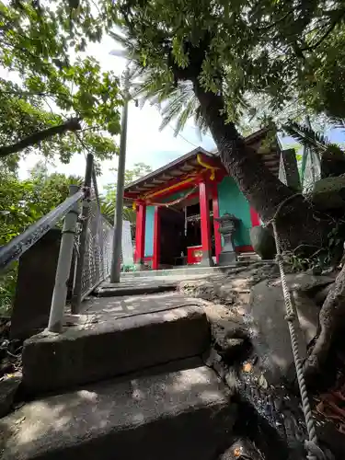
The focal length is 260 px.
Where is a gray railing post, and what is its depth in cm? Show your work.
Location: (82, 238)
Opposite edges: (74, 314), (91, 154)
Span in the image = √((91 − 74)² + (314 − 154)²) = 161 px
Physical span ≈ 130.0 cm
Depth = focal length × physical span ÷ span in the image = 260 × 130.0 ÷ 161 = 209.9 cm
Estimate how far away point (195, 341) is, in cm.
185.9
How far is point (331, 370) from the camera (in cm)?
146.1
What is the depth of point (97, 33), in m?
2.40
